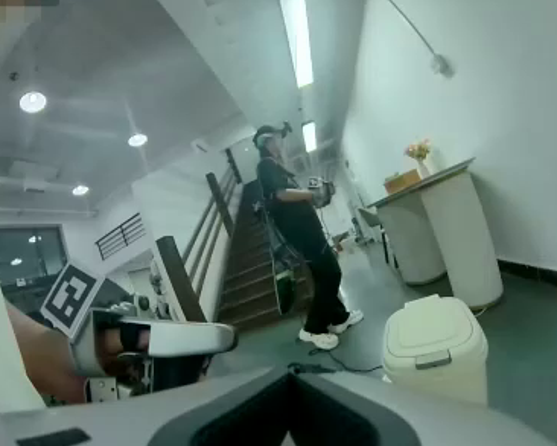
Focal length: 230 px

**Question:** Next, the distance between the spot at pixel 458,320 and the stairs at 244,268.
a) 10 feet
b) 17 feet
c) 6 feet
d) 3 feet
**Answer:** a)

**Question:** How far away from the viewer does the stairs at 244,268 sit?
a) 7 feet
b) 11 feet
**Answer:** b)

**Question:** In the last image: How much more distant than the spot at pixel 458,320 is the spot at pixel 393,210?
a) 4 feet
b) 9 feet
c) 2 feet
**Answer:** a)

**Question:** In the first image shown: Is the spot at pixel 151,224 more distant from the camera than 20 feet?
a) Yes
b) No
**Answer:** b)

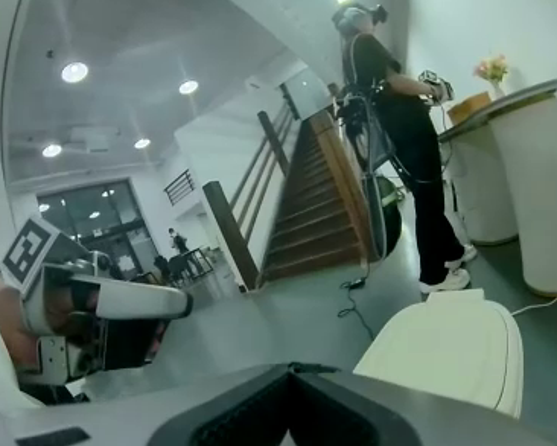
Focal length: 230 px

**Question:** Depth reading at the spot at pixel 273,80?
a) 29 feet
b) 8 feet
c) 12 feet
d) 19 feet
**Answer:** d)

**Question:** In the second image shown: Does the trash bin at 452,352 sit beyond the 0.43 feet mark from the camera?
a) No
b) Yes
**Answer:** b)

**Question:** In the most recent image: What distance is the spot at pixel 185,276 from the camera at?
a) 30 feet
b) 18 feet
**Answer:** b)

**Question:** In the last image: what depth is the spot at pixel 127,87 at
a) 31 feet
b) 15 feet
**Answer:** b)

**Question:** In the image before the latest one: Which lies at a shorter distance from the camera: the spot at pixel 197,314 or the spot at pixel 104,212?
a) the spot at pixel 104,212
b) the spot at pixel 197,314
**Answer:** b)

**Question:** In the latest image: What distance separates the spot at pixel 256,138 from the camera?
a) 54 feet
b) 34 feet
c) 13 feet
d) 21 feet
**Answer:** c)

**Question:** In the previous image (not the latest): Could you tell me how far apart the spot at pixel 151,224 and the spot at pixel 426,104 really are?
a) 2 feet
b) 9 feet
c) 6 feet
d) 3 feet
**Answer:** b)

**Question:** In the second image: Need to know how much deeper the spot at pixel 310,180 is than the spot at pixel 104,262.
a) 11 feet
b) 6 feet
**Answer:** a)

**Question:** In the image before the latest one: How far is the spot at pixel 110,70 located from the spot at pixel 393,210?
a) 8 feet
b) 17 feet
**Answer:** b)

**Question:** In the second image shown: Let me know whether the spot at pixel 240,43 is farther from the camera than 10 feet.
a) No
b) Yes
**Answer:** b)

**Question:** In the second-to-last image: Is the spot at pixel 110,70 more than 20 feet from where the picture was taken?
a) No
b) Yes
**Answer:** a)

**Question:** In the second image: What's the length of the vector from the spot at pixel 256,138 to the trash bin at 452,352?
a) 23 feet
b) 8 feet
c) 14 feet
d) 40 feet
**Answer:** c)

